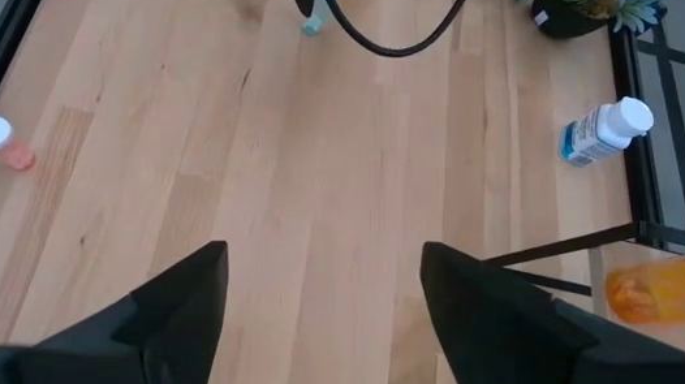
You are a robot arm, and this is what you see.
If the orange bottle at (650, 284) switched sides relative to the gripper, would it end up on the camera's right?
no
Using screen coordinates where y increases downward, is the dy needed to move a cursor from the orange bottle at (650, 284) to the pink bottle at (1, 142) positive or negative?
negative
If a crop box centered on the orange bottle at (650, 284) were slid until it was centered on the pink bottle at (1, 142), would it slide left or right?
left
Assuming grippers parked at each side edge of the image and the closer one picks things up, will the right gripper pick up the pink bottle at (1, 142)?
no
